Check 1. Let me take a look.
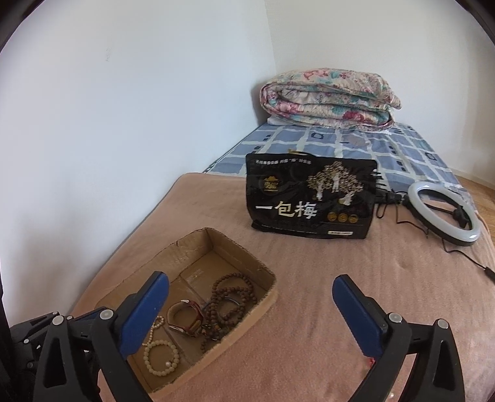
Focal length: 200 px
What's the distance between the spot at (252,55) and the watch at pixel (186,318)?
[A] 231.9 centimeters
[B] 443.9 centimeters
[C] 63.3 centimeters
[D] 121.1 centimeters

D

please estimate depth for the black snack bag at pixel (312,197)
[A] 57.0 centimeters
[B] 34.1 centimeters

B

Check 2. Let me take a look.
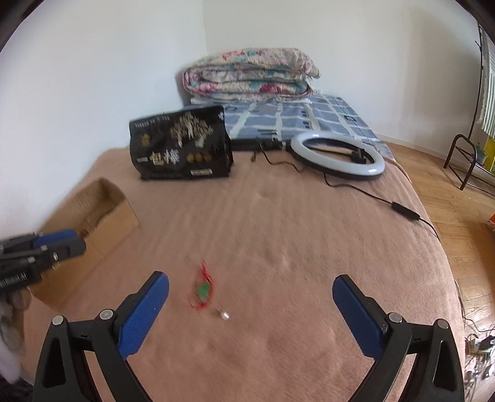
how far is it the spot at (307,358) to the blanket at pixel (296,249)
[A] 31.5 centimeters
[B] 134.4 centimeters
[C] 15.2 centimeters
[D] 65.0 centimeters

C

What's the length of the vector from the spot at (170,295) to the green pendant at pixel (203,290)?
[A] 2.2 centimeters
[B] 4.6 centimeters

B

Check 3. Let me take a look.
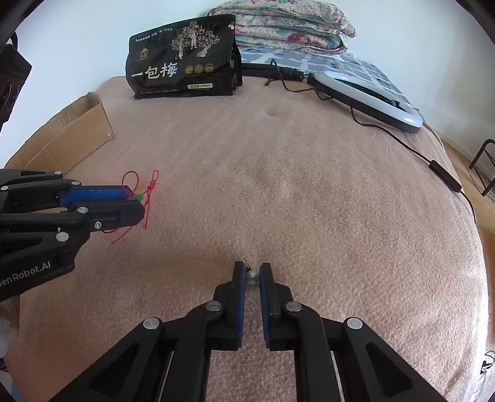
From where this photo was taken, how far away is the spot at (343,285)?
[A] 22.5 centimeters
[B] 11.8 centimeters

B

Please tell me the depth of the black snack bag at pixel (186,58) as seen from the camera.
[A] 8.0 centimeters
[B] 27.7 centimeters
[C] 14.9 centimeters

B

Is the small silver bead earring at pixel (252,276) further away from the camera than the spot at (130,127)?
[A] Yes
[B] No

B

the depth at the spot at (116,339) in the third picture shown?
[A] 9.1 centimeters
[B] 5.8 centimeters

A

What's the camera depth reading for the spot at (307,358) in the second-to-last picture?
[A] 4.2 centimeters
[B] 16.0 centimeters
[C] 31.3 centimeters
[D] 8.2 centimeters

B

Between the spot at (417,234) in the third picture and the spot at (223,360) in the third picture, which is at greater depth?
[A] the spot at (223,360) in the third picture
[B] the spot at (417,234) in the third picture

B

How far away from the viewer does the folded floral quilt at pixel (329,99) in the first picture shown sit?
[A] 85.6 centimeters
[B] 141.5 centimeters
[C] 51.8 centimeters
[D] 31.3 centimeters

A

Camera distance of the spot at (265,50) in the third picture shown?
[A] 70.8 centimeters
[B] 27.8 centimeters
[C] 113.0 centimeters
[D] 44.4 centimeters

A

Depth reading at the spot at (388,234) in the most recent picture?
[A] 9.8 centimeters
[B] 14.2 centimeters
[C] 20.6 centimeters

B

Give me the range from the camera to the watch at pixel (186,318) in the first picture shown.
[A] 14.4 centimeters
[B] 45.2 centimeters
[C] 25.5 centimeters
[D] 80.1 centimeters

C

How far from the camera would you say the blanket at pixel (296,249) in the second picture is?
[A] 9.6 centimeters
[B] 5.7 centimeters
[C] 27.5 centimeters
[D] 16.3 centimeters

C

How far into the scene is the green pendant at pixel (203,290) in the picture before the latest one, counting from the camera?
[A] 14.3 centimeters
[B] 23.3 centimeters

B

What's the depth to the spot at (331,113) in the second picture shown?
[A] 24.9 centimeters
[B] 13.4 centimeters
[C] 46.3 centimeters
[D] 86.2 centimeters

D

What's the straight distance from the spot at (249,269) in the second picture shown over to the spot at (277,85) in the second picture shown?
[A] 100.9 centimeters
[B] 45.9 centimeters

A

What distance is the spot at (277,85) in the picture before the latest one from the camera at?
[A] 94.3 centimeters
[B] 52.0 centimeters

A

